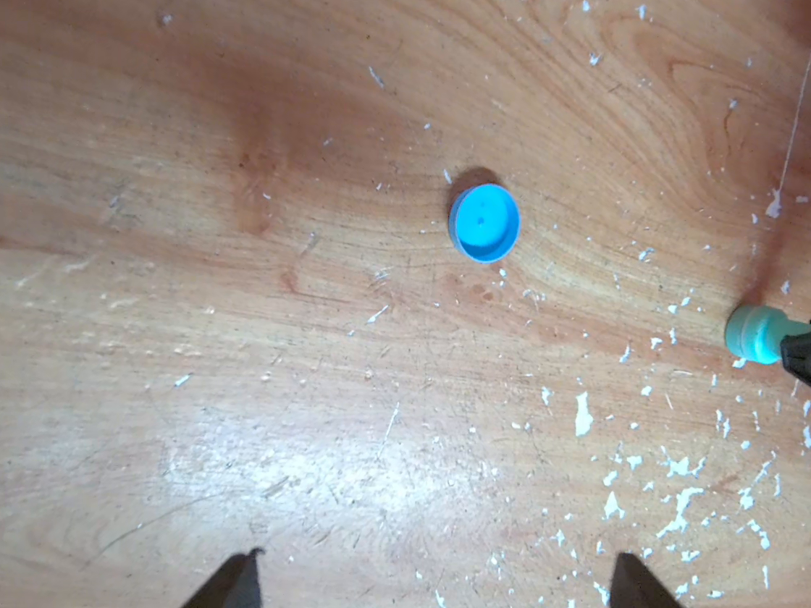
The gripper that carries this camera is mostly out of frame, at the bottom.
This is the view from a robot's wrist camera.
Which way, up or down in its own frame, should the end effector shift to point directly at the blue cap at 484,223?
Up
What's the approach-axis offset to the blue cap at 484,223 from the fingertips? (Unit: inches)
Approximately 4 inches
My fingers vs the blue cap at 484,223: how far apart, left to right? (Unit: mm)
20 millimetres right
